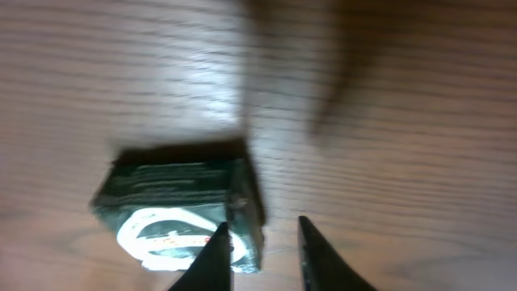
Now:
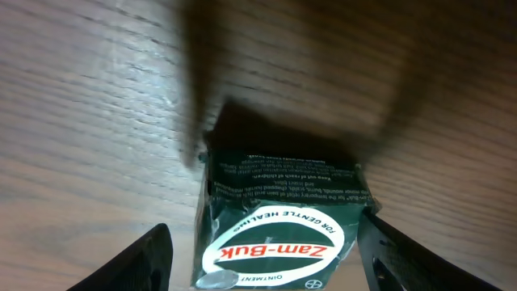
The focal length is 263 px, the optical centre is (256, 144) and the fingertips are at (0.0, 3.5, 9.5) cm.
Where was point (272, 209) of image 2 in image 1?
[146, 211]
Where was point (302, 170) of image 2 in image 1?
[174, 175]
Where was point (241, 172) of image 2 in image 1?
[127, 183]
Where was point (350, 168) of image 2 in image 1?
[226, 166]
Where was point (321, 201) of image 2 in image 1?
[177, 203]
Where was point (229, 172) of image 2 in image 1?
[118, 184]
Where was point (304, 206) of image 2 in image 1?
[171, 207]
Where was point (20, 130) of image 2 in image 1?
out of view
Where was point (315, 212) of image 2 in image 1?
[182, 211]
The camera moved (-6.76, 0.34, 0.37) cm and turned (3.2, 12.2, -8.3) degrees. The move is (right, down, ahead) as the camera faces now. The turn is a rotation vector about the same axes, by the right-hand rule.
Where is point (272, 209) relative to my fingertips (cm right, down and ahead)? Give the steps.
Same point in image 1: (146, 211)
Lens distortion: small
With the camera's turn undone = (146, 211) rotated by (-3.2, -12.2, 8.3) degrees = (59, 213)
Shift in x = 59 - 272 = -213 px
Pixels from centre = 59 - 256 = -197 px
Depth = (focal length * move right - pixels from centre * move ahead) / shift = (263 * (-6.76) - (-197) * 0.37) / (-213) = (-1777.88 - (-72.89)) / (-213) = -1704.99 / (-213) = 8.0 cm
Right of the camera = (x - centre x) * depth / focal length = (272 - 256) * 8.0 / 263 = 0.5 cm
Down from the camera = (y - centre y) * depth / focal length = (209 - 144) * 8.0 / 263 = 2.0 cm
Offset = (right, down, depth) - fingertips = (0.5, 2.0, 8.0) - (0.0, 3.5, 9.5) = (0.5, -1.5, -1.5) cm
Is that point where the fingertips would close? no
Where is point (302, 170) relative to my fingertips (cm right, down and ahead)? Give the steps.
Same point in image 1: (174, 175)
Lens distortion: small
With the camera's turn undone = (174, 175) rotated by (-3.2, -12.2, 8.3) degrees = (101, 176)
Shift in x = 101 - 302 = -201 px
Pixels from centre = 101 - 256 = -155 px
Depth = (focal length * move right - pixels from centre * move ahead) / shift = (263 * (-6.76) - (-155) * 0.37) / (-201) = (-1777.88 - (-57.35)) / (-201) = -1720.53 / (-201) = 8.6 cm
Right of the camera = (x - centre x) * depth / focal length = (302 - 256) * 8.6 / 263 = 1.5 cm
Down from the camera = (y - centre y) * depth / focal length = (170 - 144) * 8.6 / 263 = 0.9 cm
Offset = (right, down, depth) - fingertips = (1.5, 0.9, 8.6) - (0.0, 3.5, 9.5) = (1.5, -2.6, -0.9) cm
Is that point where the fingertips would close? no
